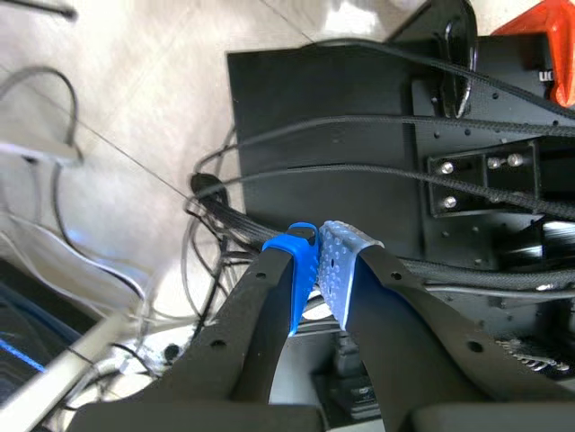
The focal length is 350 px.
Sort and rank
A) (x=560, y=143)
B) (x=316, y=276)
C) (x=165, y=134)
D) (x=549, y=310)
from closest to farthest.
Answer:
(x=316, y=276)
(x=560, y=143)
(x=549, y=310)
(x=165, y=134)

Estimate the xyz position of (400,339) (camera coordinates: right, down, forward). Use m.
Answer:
(0.025, 0.026, 0.079)

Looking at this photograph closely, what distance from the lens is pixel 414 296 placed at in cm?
7.7

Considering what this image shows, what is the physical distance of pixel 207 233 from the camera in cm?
76.9

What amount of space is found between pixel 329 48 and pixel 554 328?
33.8 cm

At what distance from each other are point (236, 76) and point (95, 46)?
2.033 feet

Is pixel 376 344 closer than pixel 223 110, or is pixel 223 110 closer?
pixel 376 344

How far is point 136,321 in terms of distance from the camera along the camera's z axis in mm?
787

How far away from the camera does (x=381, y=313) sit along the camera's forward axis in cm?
8.7

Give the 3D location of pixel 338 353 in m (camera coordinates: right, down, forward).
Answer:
(0.041, 0.111, 0.301)

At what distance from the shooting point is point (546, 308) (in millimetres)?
340

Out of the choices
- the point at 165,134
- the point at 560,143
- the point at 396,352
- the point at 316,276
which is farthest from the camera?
the point at 165,134

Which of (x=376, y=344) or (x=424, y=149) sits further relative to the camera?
(x=424, y=149)

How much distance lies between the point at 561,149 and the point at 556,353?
0.18 meters

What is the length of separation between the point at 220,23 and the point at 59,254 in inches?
24.03

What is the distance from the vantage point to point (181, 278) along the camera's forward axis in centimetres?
79.5

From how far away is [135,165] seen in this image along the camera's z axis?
76.5cm

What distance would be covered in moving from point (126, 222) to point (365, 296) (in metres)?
0.78

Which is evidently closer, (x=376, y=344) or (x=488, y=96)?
(x=376, y=344)

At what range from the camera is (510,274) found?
0.28 m

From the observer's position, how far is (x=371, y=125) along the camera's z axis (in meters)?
0.32

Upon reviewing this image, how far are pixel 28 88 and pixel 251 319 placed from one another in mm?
899

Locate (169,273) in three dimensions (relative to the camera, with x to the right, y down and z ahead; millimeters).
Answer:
(-270, 111, 791)
